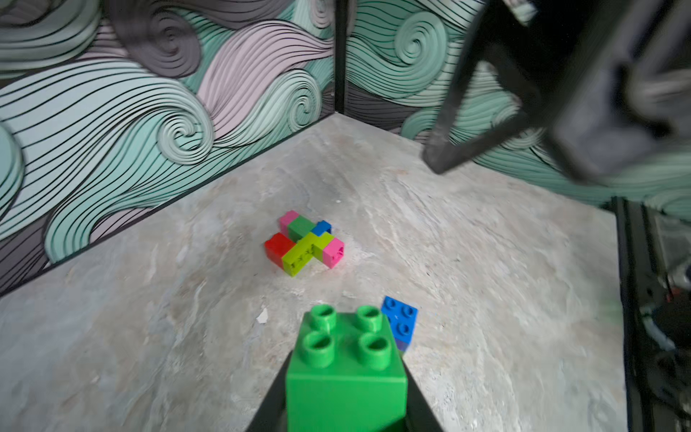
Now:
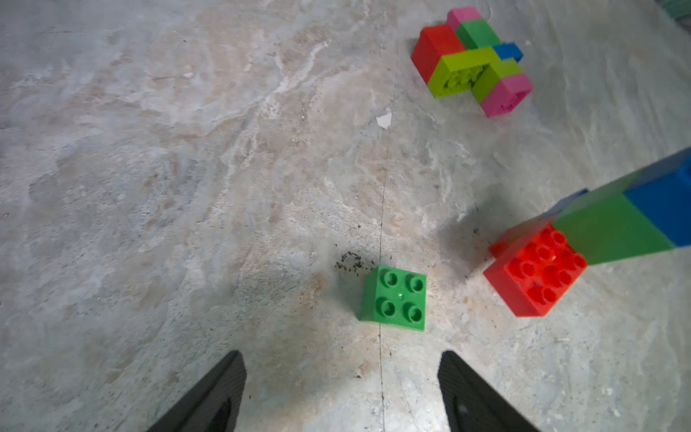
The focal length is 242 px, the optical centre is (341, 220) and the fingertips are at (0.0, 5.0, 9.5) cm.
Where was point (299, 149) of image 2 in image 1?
[204, 385]
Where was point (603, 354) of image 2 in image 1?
[461, 397]
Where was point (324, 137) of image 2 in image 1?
[222, 360]
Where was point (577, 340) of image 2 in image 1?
[442, 398]
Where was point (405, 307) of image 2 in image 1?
out of view
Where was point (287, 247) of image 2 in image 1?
out of view
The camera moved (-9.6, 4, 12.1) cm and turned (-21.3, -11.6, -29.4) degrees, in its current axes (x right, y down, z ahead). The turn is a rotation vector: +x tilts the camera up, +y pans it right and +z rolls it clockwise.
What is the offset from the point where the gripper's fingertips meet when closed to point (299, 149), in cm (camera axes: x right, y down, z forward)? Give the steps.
Same point in image 1: (204, 385)
Lens distortion: small, but non-square pixels can throw off triangulation
Estimated depth ≈ 21.7 cm
Right of the camera ≈ -3.8 cm
Down from the camera ≈ -5.9 cm
Offset = (right, down, depth) − fingertips = (-3.8, -5.9, 21.7) − (0.0, 5.0, 9.5) = (-3.8, -10.9, 12.2) cm
Between the fingers? no
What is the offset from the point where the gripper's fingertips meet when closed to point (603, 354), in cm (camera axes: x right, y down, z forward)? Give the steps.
Same point in image 1: (461, 397)
Lens distortion: small
Without the rotation = (461, 397) rotated by (21.3, 11.6, 29.4) degrees = (421, 335)
Parallax in x = 421 − 603 = -182 px
Pixels from centre = 421 − 341 = 80 px
Depth = (focal length × move right − pixels from centre × move ahead) / parallax = (242 × (-9.6) − 80 × 12.1) / (-182) = (-2323.2 − 968) / (-182) = -3291.2 / (-182) = 18.1 cm
Right of the camera ≈ 19.7 cm
Down from the camera ≈ 9.4 cm
Offset = (right, down, depth) − fingertips = (19.7, 9.4, 18.1) − (0.0, 5.0, 9.5) = (19.7, 4.4, 8.6) cm
Between the fingers? no
